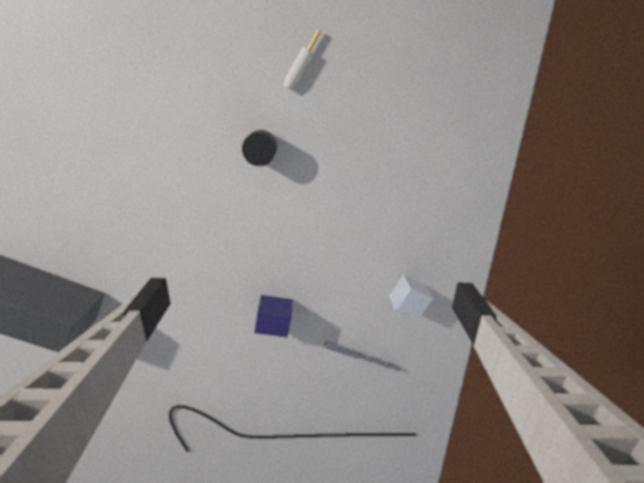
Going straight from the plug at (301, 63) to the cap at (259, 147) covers 7.7 cm.
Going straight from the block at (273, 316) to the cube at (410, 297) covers 14.1 cm.
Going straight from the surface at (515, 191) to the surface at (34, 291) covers 123.9 cm.
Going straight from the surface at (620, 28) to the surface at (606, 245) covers 68.0 cm.
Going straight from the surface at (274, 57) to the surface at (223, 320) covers 27.4 cm.
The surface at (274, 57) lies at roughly 30.8 cm from the camera.
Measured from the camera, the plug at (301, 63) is 30.1 cm away.
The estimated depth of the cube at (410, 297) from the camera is 37.1 cm.
